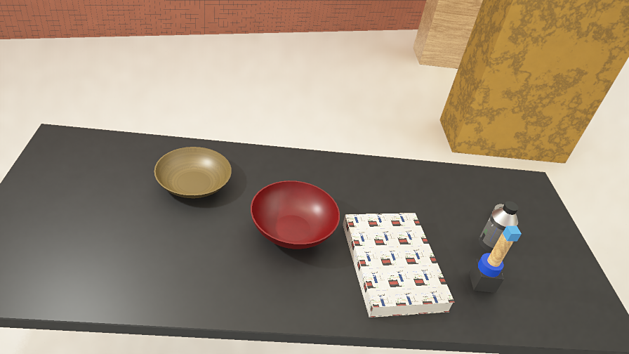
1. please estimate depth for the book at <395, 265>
104.0 centimeters
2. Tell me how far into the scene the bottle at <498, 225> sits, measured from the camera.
110.8 centimeters
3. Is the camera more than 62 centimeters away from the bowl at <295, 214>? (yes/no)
yes
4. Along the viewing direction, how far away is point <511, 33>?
261.1 centimeters
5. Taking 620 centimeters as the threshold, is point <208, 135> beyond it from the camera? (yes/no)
no
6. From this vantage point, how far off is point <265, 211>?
112.9 centimeters
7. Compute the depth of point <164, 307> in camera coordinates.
92.7 centimeters
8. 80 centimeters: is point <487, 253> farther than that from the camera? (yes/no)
yes
